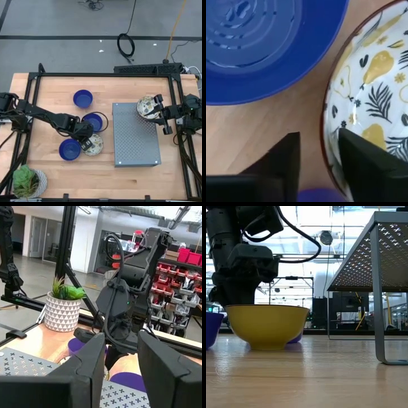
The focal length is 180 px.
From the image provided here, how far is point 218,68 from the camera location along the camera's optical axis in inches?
4.57

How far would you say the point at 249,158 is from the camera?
132 mm

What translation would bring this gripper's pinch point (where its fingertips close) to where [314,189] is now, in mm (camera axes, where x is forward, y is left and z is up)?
(38, 0, -52)

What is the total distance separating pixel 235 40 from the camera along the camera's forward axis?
118 millimetres

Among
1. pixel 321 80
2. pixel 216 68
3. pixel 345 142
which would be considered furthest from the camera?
pixel 321 80

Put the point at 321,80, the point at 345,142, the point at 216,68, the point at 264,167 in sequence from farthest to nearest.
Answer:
1. the point at 321,80
2. the point at 216,68
3. the point at 345,142
4. the point at 264,167

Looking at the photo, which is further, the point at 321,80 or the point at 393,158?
the point at 321,80

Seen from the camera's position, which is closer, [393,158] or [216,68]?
[393,158]

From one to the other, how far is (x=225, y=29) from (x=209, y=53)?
0.019 m

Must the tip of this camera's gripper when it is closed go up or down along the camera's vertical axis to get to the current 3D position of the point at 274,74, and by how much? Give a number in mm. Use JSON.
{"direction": "up", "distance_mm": 36}

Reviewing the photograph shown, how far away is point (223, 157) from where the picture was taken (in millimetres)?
126

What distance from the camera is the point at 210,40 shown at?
0.115 meters

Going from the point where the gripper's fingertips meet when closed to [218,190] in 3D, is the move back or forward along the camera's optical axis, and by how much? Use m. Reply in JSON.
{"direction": "back", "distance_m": 0.074}

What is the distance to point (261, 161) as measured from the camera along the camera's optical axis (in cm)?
6.7

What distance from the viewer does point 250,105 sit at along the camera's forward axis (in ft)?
0.419

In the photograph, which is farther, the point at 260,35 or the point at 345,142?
the point at 260,35

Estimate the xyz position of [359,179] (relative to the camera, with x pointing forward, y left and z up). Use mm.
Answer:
(77, -22, -33)

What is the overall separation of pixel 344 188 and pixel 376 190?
0.097ft

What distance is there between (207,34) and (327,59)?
3.28 inches

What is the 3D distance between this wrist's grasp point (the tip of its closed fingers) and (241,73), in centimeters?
6.4

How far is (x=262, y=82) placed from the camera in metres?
0.098

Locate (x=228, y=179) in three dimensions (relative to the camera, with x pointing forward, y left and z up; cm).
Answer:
(3.5, 1.6, -1.6)

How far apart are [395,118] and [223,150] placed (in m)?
0.127

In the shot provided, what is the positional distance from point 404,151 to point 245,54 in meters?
0.132

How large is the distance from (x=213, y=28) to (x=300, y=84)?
0.069 meters

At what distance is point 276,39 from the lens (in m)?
0.124

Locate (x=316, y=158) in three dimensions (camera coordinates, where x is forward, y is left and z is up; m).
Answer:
(0.147, -0.007, -0.046)
